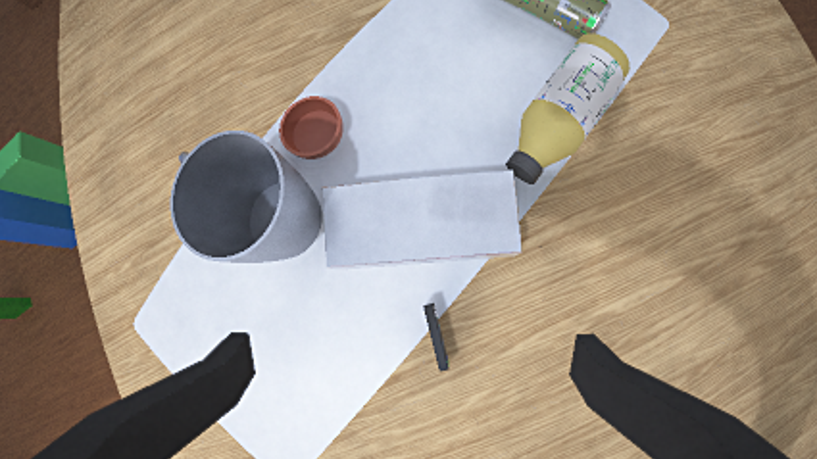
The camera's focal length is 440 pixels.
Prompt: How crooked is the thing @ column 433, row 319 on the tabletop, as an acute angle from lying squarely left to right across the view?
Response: 76 deg

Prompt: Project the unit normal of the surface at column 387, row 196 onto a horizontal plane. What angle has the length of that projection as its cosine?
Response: 90 deg

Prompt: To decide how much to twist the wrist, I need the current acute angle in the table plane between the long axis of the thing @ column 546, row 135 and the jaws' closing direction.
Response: 54 deg

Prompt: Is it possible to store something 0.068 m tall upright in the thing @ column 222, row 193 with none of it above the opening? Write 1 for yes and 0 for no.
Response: 1

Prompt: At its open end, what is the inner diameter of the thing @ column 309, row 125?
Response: 0.054 m

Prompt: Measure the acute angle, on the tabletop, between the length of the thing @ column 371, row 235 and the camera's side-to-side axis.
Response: 4 deg

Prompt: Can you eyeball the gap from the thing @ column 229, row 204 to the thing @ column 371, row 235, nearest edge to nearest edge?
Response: 0.009 m

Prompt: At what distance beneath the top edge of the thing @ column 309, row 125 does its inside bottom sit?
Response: 0.021 m

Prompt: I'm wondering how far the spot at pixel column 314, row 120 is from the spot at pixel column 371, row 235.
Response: 0.145 m

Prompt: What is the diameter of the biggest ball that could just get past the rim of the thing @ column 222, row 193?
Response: 0.090 m

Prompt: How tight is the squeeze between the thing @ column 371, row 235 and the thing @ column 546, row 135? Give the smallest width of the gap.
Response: 0.006 m

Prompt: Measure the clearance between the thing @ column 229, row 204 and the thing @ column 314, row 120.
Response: 0.017 m

